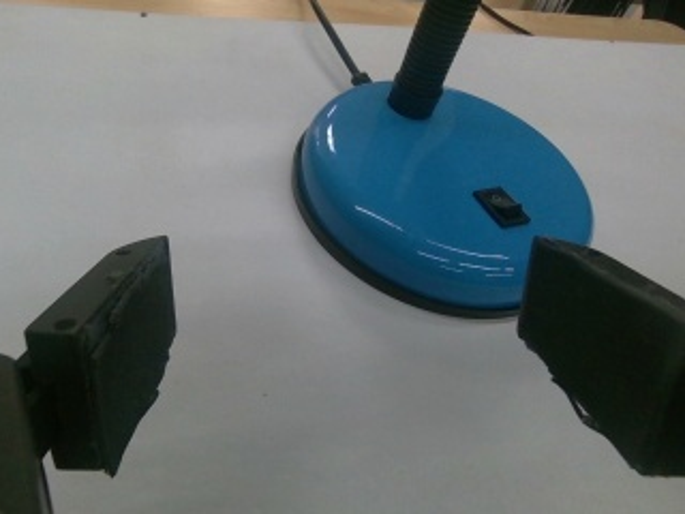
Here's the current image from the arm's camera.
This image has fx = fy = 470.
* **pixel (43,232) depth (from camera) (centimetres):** 16.5
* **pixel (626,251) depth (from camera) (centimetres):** 24.2
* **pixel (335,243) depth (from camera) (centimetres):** 19.0
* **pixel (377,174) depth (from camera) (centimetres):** 19.7
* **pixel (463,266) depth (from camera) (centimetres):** 18.0
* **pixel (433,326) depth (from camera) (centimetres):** 18.2
